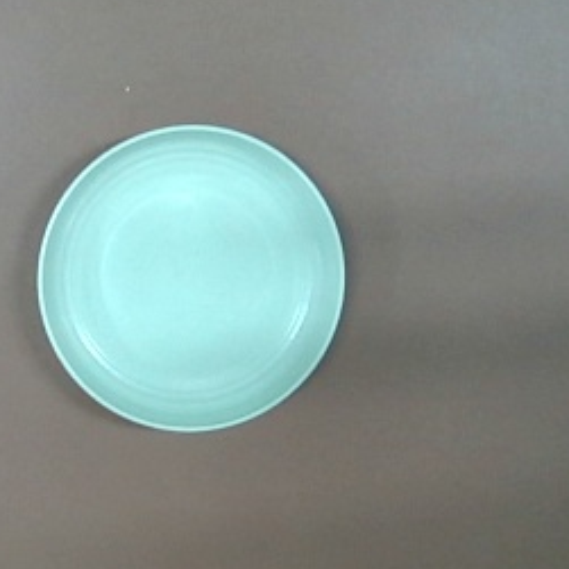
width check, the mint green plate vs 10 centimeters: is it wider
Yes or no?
Yes.

